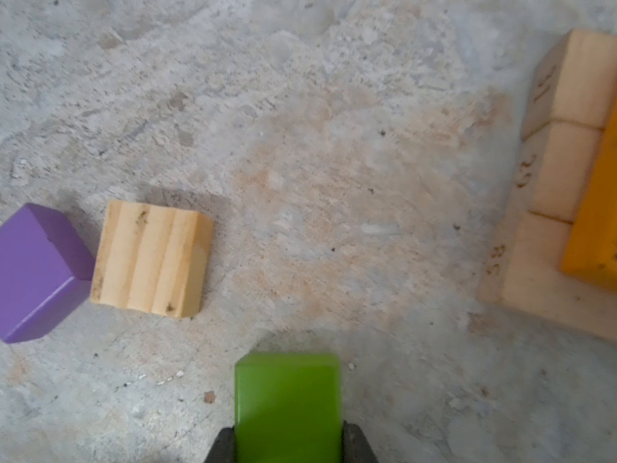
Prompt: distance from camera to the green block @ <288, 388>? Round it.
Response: The green block @ <288, 388> sits about 9 cm away.

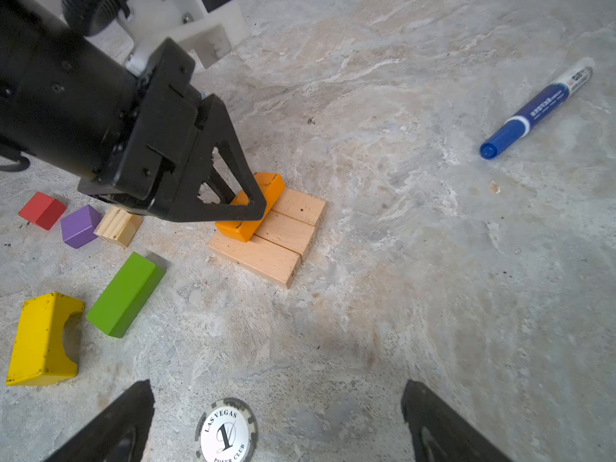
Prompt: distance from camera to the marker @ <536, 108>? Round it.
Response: The marker @ <536, 108> sits about 25 cm away.

